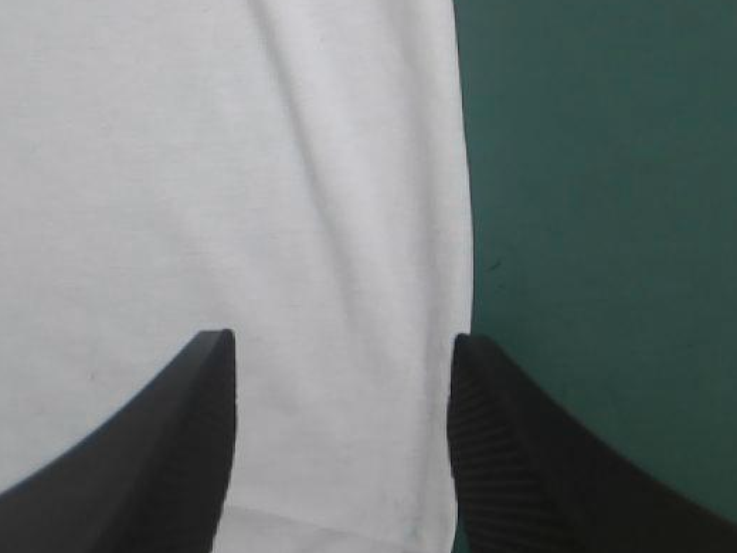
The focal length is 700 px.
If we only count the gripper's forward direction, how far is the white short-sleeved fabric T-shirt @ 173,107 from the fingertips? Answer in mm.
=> 255
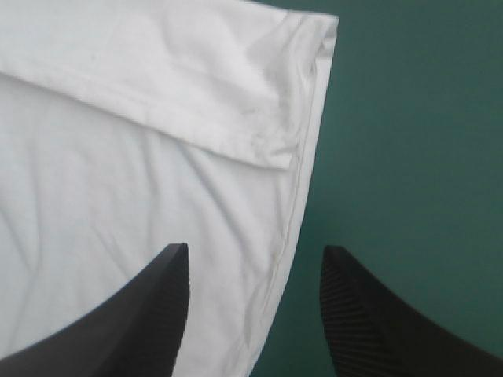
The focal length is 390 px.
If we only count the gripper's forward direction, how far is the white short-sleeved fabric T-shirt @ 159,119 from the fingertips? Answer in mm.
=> 189
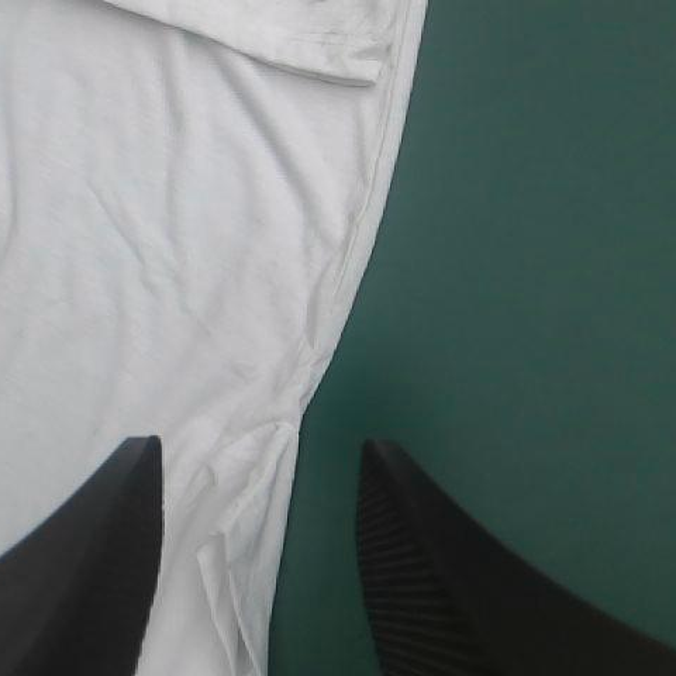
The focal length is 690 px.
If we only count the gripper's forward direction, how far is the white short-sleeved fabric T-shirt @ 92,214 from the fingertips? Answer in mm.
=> 251
